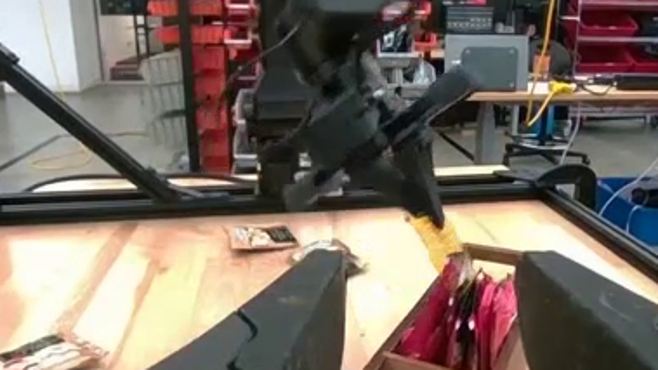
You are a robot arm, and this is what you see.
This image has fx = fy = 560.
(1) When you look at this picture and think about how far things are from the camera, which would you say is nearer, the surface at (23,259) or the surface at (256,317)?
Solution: The surface at (256,317).
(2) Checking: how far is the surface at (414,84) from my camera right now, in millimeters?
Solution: 2113 millimeters.
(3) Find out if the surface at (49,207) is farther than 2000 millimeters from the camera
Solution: No.
